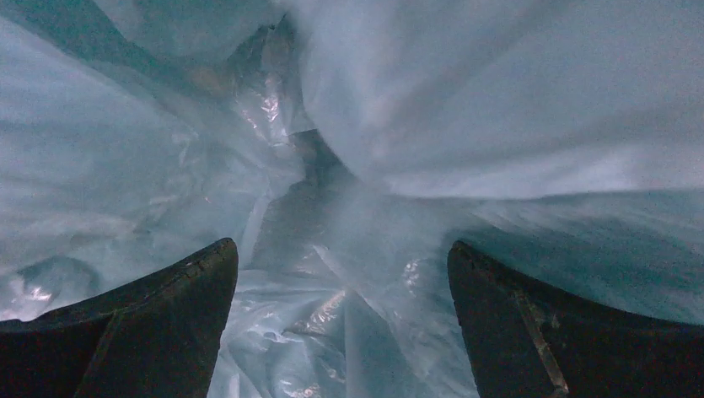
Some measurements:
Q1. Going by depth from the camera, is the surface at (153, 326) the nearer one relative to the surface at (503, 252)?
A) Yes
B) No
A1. A

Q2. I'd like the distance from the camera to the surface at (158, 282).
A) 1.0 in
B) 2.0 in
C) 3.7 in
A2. C

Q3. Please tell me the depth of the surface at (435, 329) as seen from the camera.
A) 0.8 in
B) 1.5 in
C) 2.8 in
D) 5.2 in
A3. D

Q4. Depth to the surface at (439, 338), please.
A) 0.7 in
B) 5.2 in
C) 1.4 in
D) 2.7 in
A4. B

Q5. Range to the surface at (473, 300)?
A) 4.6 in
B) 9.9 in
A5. A

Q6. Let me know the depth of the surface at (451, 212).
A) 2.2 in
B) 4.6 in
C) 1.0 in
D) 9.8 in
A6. B

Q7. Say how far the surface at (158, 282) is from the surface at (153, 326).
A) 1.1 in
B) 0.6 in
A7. B

